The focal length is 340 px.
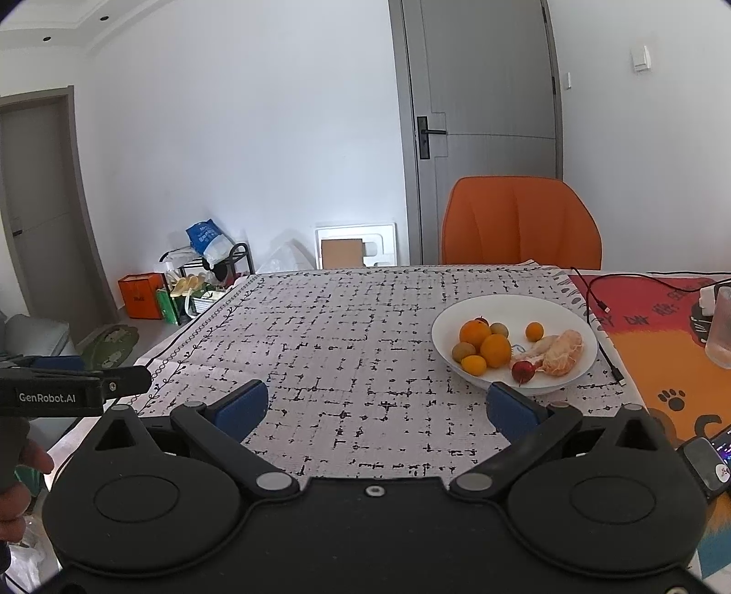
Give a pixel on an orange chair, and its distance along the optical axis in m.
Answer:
[521, 224], 0.884 m

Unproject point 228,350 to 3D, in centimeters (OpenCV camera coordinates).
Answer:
(-21.3, 7.0, 45.6)

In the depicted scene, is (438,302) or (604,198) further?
(604,198)

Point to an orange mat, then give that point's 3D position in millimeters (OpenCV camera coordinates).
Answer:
[658, 338], at (431, 55, 385)

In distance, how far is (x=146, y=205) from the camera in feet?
6.54

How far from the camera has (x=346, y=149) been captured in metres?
1.72

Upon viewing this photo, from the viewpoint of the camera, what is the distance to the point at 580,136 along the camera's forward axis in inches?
50.81

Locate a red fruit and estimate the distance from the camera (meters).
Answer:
(523,371), 0.335 meters

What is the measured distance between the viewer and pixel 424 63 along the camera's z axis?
56.74 inches

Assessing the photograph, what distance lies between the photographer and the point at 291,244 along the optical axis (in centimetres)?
192.8

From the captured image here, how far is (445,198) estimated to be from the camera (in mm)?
1758

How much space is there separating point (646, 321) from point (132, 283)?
9.336 ft

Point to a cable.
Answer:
(590, 294)

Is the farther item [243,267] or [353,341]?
[243,267]

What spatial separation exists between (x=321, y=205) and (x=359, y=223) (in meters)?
0.24

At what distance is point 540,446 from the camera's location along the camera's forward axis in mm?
66

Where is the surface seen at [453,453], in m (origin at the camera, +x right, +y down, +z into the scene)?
(0.070, 0.135, 0.279)

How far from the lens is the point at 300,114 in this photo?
1.66 metres

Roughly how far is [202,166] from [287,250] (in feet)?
2.74

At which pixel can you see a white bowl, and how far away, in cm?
(562, 311), 41.1 cm

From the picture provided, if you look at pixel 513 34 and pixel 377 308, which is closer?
pixel 377 308

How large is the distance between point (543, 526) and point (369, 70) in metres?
1.93

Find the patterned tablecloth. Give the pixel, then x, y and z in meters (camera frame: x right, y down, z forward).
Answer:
[346,329], at (-0.041, 0.039, 0.483)
